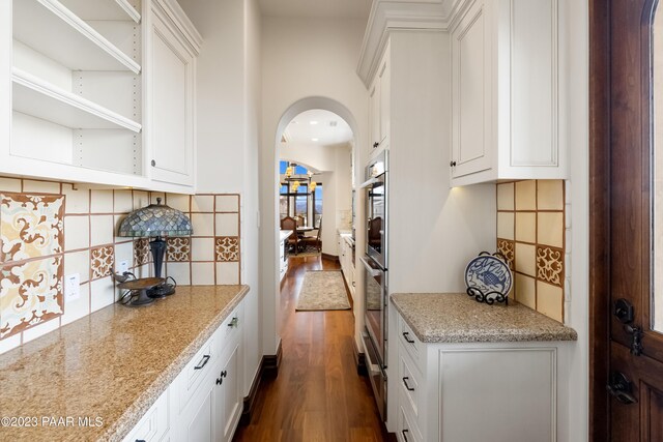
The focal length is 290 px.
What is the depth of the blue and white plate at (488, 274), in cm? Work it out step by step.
Endpoints: (464, 274), (512, 274)
True size ≈ 25.3 cm
Apparent size = 512 − 464 = 48 px
Distance from the camera = focal length × true size ÷ apparent size = 290 × 25.3 ÷ 48 = 152.9 cm
